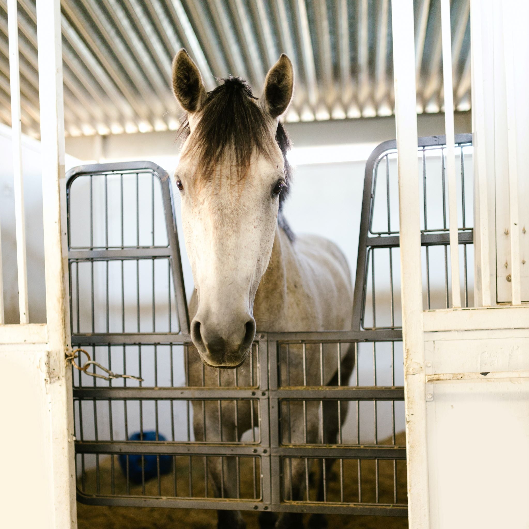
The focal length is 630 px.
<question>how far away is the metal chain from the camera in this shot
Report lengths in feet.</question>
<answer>5.0 feet</answer>
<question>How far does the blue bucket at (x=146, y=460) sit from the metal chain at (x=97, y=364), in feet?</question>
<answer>4.1 feet</answer>
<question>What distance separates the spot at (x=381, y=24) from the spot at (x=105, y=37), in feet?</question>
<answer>3.3 feet</answer>
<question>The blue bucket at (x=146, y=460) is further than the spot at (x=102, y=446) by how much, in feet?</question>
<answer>3.1 feet</answer>
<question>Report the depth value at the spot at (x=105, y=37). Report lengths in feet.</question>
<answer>7.6 feet</answer>
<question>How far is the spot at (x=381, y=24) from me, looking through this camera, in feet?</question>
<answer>7.4 feet</answer>
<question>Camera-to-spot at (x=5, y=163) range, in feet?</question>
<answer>7.4 feet</answer>
